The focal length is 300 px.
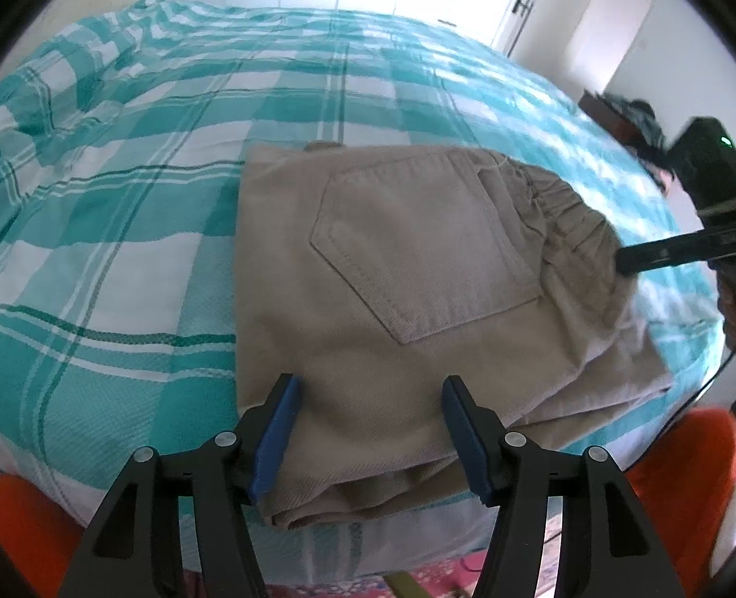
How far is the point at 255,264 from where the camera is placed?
157mm

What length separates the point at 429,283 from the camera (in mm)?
164

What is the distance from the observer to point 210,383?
141mm

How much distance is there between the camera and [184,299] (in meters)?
0.162

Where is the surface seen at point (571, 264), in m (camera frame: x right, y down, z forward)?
(0.153, -0.027, 0.187)

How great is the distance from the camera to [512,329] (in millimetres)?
166

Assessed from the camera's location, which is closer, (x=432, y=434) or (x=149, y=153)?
(x=432, y=434)

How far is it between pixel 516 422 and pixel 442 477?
54mm

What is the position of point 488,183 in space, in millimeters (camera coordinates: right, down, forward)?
(97, -93, 215)

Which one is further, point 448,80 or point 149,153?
point 448,80

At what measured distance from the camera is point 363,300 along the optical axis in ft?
0.495

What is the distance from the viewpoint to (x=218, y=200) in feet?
0.680

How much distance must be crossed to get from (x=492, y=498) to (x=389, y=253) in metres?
0.134

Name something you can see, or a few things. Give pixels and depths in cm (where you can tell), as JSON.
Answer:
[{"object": "patterned rug", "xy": [374, 593]}, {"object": "teal checked bed cover", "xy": [133, 227], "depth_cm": 18.6}]

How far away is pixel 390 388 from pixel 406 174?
152 millimetres

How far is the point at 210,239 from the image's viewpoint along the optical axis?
7.36 inches

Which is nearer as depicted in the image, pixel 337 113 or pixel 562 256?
pixel 562 256

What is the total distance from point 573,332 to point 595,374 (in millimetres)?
40
